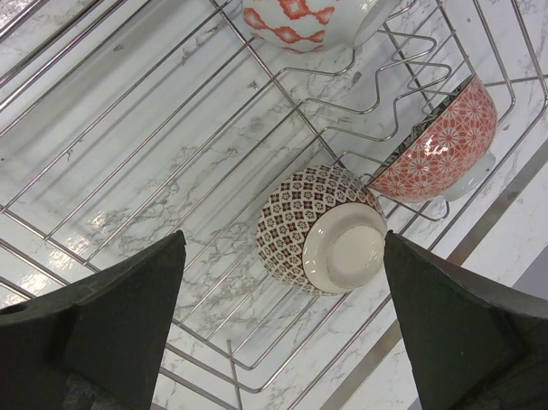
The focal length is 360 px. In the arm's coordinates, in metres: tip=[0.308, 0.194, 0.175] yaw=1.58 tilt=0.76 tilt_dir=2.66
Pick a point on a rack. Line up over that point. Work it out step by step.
Rack: at (236, 338)
Going straight down, the gripper lands at: (205, 181)
Gap right in the image ≈ 0.022 m
Gap up in the image ≈ -0.157 m
Image right, in the arm's axes = (cos(yaw), sin(yaw)) = (cos(1.58), sin(1.58)) = (-0.009, 1.000)
Image up, in the arm's axes = (-sin(yaw), cos(yaw)) = (-1.000, -0.009)
Move = gap right * image right + gap up * image up = 0.022 * (-0.009, 1.000) + (-0.157) * (-1.000, -0.009) = (0.157, 0.023) m
Target = tip + move = (0.308, 0.194) + (0.157, 0.023) = (0.465, 0.217) m
Length of the move = sqrt(0.157^2 + 0.023^2) = 0.159 m
Lined up before the move (within 0.02 m)? 0.159 >= 0.02, so no
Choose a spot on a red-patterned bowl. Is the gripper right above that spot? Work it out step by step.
Red-patterned bowl: at (443, 159)
Going straight down, the gripper lands at: (205, 181)
Gap right in the image ≈ 0.132 m
Gap up in the image ≈ 0.024 m
Image right, in the arm's axes = (cos(yaw), sin(yaw)) = (cos(1.58), sin(1.58)) = (-0.009, 1.000)
Image up, in the arm's axes = (-sin(yaw), cos(yaw)) = (-1.000, -0.009)
Move = gap right * image right + gap up * image up = 0.132 * (-0.009, 1.000) + 0.024 * (-1.000, -0.009) = (-0.025, 0.132) m
Target = tip + move = (0.308, 0.194) + (-0.025, 0.132) = (0.283, 0.326) m
Length of the move = sqrt((-0.025)^2 + 0.132^2) = 0.134 m
Lined up (within 0.02 m)? 0.134 >= 0.02, so no
